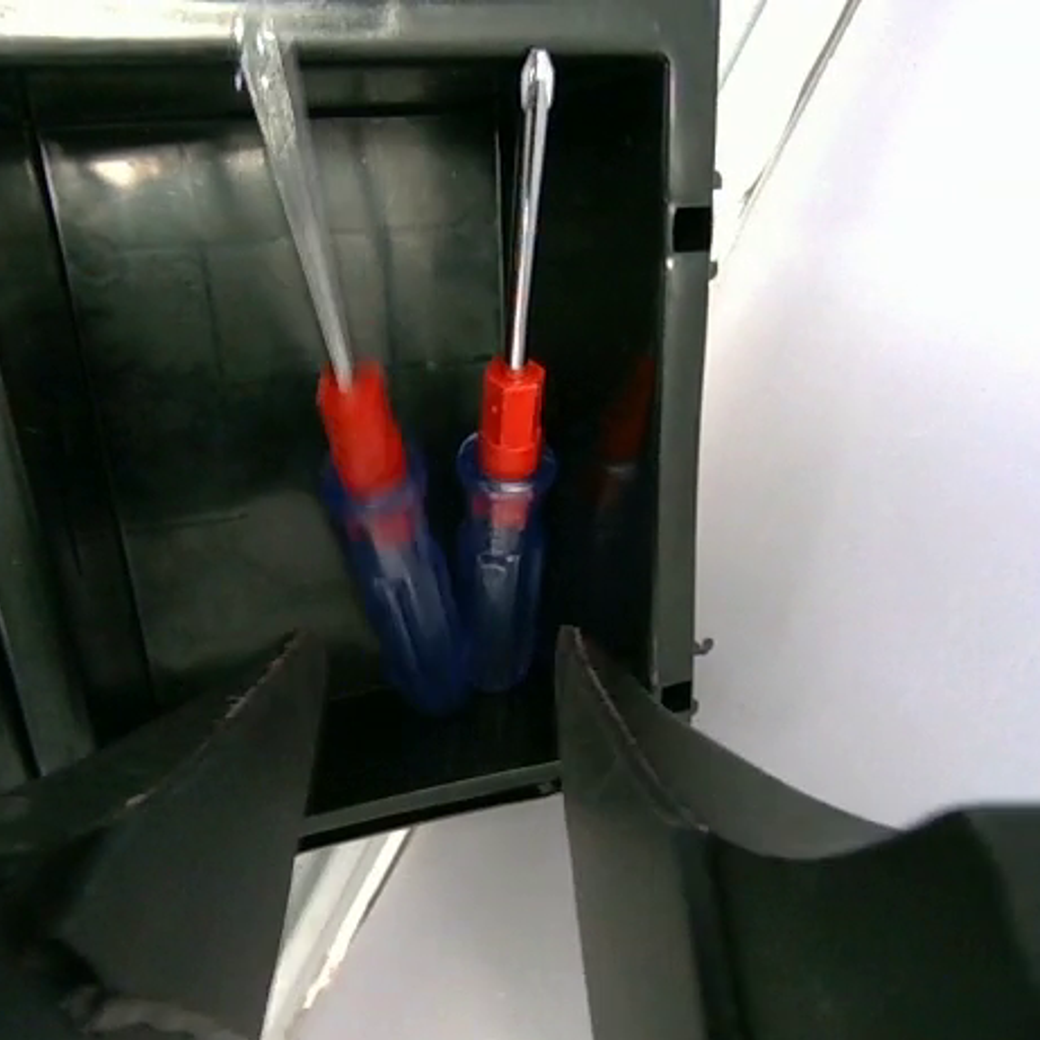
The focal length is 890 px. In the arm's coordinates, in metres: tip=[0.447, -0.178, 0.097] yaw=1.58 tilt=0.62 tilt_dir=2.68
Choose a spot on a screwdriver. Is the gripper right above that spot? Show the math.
Screwdriver: at (411, 619)
Going straight down, the gripper lands at: (380, 564)
Gap right in the image ≈ 0.008 m
Gap up in the image ≈ -0.016 m
Image right, in the arm's axes = (cos(yaw), sin(yaw)) = (cos(1.58), sin(1.58)) = (-0.009, 1.000)
Image up, in the arm's axes = (-sin(yaw), cos(yaw)) = (-1.000, -0.009)
Move = gap right × image right + gap up × image up = 0.008 × (-0.009, 1.000) + (-0.016) × (-1.000, -0.009) = (0.016, 0.008) m
New position = tip + move = (0.447, -0.178) + (0.016, 0.008) = (0.463, -0.170) m
Length of the move = √(0.016² + 0.008²) = 0.018 m
Lined up (within 0.02 m)? 0.018 < 0.02, so yes
